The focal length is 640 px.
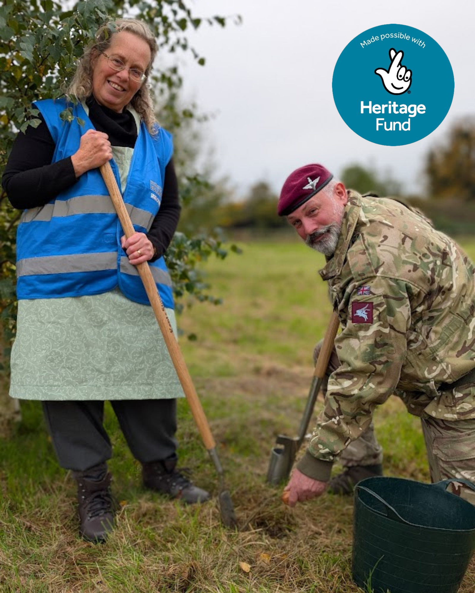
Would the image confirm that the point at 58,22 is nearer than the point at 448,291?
No

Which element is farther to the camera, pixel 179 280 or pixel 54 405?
pixel 179 280

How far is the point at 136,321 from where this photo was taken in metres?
3.32

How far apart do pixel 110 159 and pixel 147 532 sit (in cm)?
188

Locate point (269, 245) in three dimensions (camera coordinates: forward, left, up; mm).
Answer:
(37906, -1889, 3031)

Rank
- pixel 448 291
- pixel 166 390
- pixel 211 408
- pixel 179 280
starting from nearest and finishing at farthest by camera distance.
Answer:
pixel 448 291, pixel 166 390, pixel 179 280, pixel 211 408

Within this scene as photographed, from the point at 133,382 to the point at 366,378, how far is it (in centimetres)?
121

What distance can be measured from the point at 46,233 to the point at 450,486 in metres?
2.26

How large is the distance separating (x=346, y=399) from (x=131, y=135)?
1.72m

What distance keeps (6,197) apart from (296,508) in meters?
2.55

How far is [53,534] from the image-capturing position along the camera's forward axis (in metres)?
3.20

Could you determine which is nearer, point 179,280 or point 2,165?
point 2,165

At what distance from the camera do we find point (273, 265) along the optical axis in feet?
71.2

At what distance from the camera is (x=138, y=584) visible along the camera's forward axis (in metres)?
2.77

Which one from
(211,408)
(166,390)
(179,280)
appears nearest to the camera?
(166,390)

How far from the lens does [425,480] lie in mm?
4117

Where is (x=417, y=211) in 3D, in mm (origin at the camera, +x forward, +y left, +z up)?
(3236, -910, 431)

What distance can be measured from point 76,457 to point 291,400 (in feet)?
9.85

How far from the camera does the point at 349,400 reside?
2.78 m

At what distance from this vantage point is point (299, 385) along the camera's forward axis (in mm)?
6684

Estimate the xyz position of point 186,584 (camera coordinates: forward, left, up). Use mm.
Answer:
(2844, 225, -1279)

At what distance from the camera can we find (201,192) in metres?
7.56

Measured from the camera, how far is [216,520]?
341cm
